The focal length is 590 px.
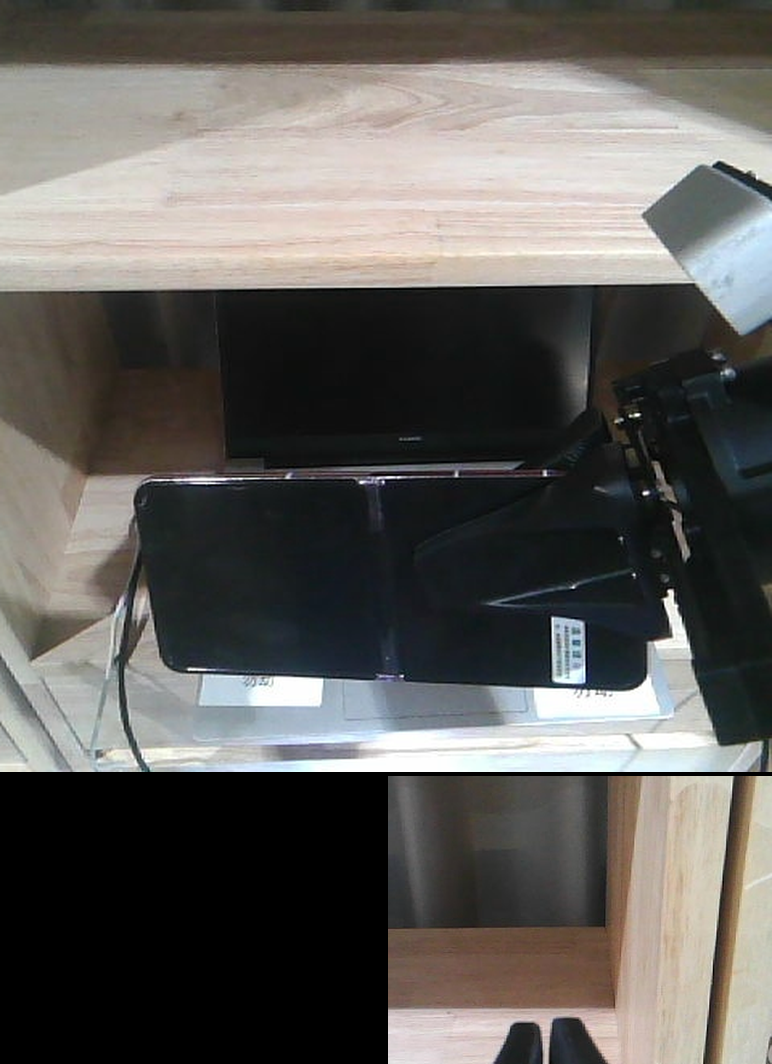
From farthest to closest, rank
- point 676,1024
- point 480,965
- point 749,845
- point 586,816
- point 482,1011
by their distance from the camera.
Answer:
point 586,816 → point 480,965 → point 482,1011 → point 676,1024 → point 749,845

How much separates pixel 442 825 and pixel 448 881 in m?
0.059

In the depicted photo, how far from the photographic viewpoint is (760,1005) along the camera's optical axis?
217 mm

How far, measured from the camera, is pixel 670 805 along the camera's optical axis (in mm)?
181

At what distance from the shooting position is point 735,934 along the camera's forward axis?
0.204 meters

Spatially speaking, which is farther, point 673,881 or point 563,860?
point 563,860

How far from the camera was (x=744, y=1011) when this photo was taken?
0.217 metres

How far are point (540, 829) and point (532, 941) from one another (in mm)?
119

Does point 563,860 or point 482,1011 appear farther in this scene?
point 563,860

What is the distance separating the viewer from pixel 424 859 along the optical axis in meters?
0.588

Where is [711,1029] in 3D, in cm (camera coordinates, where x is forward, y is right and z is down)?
(22.8, 4.9, 4.1)

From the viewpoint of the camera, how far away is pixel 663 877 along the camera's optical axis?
0.193 m

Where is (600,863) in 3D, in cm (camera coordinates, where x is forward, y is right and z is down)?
(58.3, 2.0, -5.5)

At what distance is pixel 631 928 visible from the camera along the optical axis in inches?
11.98

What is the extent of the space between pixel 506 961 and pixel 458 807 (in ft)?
0.553

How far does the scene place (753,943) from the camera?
20.6 centimetres

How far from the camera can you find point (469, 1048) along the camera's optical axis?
15.27 inches

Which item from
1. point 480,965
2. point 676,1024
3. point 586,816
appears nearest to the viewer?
point 676,1024

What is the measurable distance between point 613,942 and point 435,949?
17.1 cm

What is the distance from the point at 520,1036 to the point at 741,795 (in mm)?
117

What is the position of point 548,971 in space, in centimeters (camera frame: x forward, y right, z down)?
(48.0, -2.6, 4.2)

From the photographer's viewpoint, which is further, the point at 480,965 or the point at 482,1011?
the point at 480,965

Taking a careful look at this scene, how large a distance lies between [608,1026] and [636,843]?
0.174 metres
